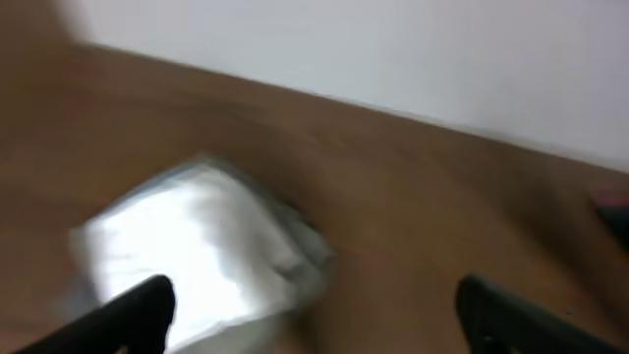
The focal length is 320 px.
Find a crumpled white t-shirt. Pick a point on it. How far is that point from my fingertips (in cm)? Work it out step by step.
Where the fingertips would meet: pixel (313, 290), depth ≈ 9.5 cm
Crumpled white t-shirt: pixel (196, 246), depth ≈ 40.6 cm
Forward = object depth - fingertip depth = 40.6 - 9.5 = 31.1 cm
Right of the fingertips ≈ -15.2 cm
Down from the fingertips ≈ 5.4 cm
Distance = √(forward² + right² + down²) = √(31.1² + (-15.2)² + 5.4²) = 35.0 cm
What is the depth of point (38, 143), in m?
0.550
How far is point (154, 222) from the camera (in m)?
0.396
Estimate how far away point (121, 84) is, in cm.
64.8
